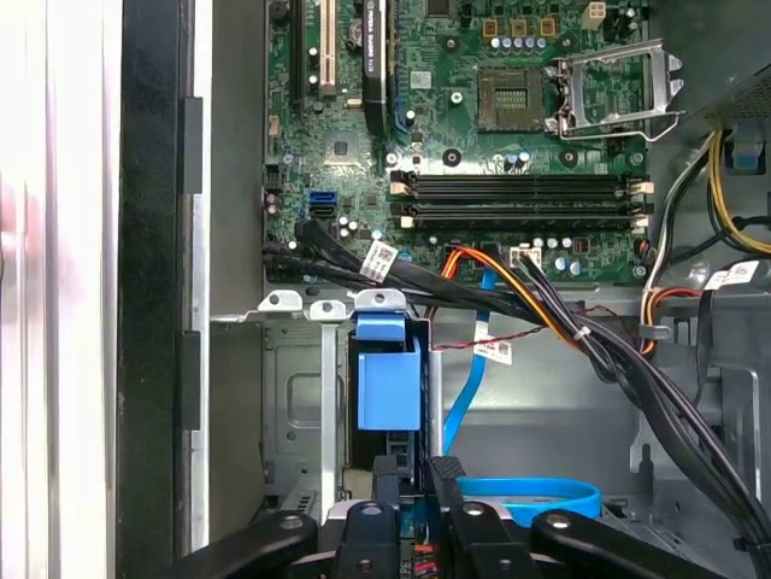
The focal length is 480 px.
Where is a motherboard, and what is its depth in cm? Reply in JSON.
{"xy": [413, 139], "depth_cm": 30.6}
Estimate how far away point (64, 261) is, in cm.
32.9
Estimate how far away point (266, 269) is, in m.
0.300
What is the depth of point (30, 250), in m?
0.329
